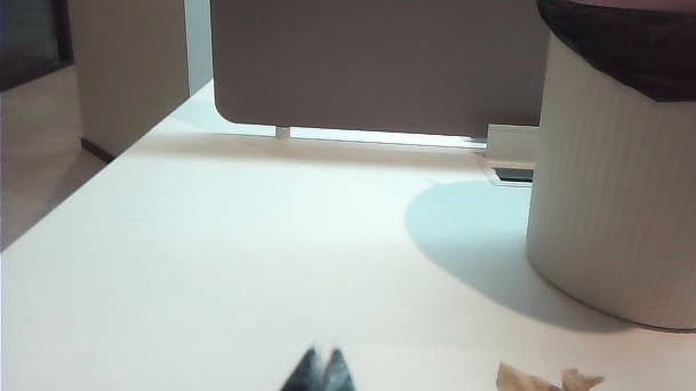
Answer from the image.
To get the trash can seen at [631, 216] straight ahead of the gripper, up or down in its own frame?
down
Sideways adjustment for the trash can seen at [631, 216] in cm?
right 20.4 cm
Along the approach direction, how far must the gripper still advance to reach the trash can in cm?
~26.9 cm
